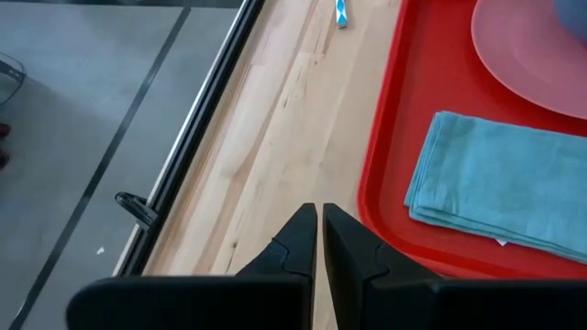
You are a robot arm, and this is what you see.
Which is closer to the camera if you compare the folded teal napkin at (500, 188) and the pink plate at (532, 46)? The folded teal napkin
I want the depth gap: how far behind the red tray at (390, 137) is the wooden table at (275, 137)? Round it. 5 cm
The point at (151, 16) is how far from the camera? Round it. 210 cm
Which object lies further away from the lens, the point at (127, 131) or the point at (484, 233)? The point at (127, 131)
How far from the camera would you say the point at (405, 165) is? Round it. 33 cm
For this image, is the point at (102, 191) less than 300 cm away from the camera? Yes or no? Yes
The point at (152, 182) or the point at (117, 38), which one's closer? The point at (152, 182)
